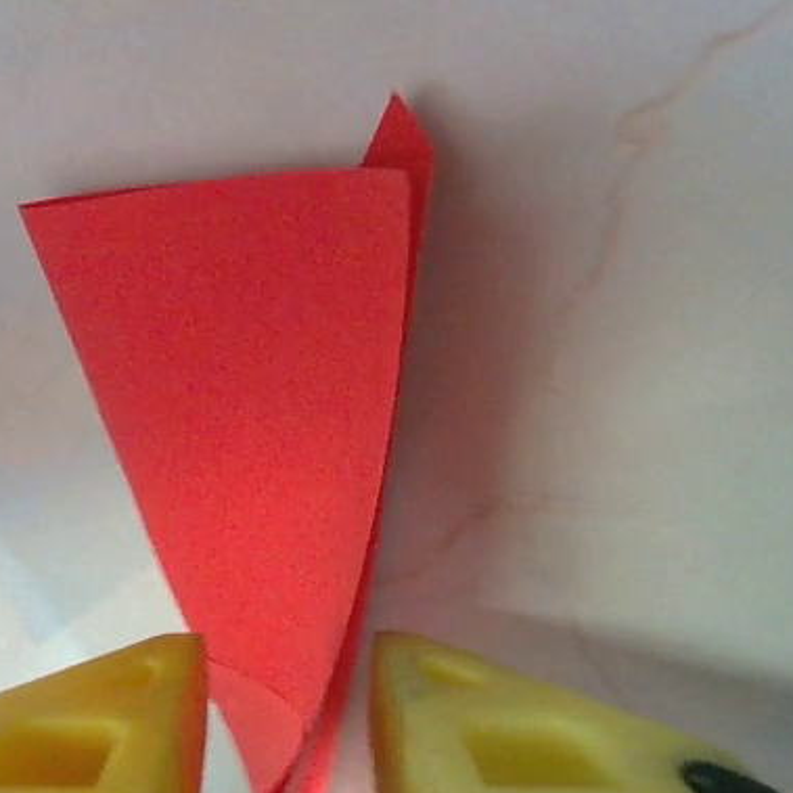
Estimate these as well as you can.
In the plane perpendicular to the gripper's axis, the tool must move to align with the paper plane @ column 262, row 423 by 0.4 centimeters to the left and 0.9 centimeters up.
From the lens, the paper plane @ column 262, row 423 is about 12.8 centimeters away.
